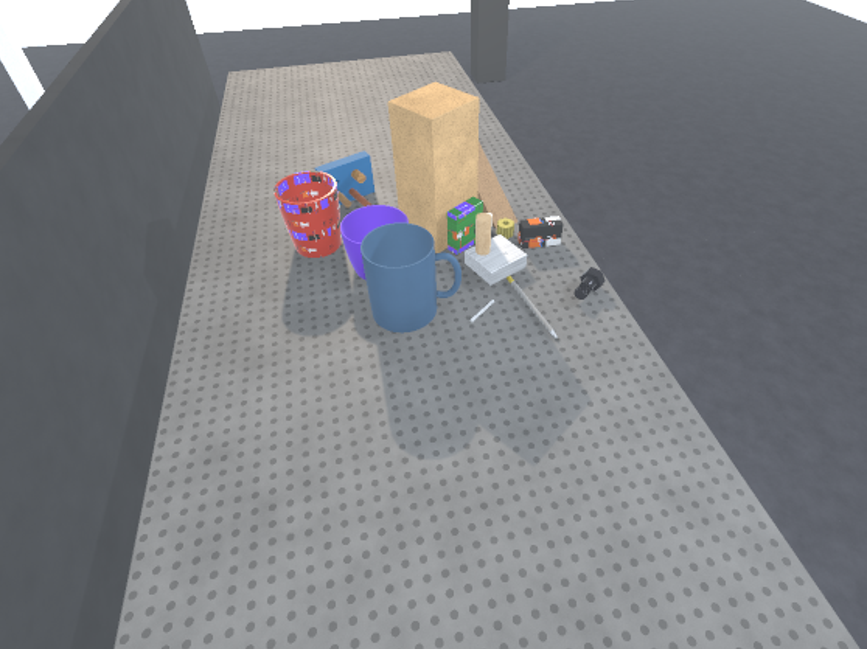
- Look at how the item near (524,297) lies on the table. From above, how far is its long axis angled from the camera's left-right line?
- around 67°
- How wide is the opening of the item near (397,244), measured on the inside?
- around 10 cm
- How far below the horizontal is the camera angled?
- around 47°
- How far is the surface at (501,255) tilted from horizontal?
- around 0°
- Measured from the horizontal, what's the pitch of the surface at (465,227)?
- around 90°
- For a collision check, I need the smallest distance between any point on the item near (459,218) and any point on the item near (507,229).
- around 3 cm
